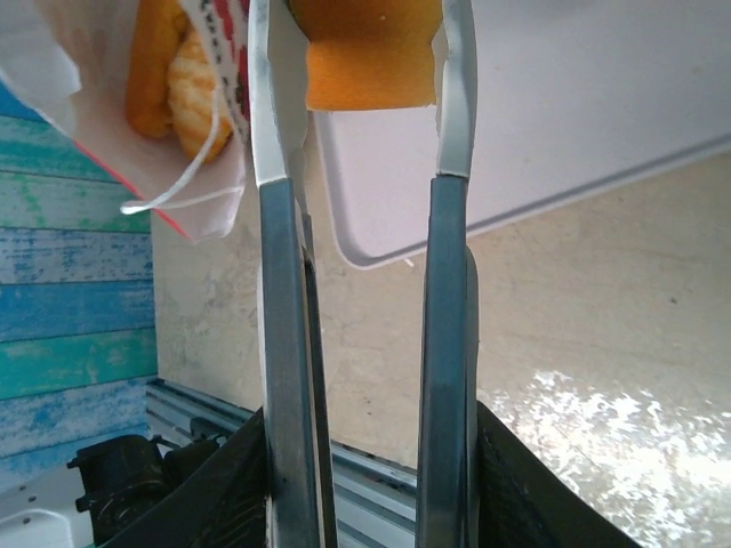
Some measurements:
**Question:** If I'm looking through this camera, how far away is point (203, 505), in inches? Number only.
**Answer:** 2.3

**Question:** Does point (634, 399) lie farther from the camera than point (289, 282)? Return a boolean.
**Answer:** True

**Question:** Where along the depth axis is point (549, 247), counting from the camera, in inches? Number only.
**Answer:** 9.1

**Question:** which one closer to camera, point (278, 501) or point (605, 126)?
**Answer:** point (278, 501)

**Question:** Report the depth value at point (181, 401). In inches, please. Number only.
**Answer:** 24.8

**Question:** Length of the straight line joining point (278, 501) and point (634, 399), in inches? Number only.
**Answer:** 7.5

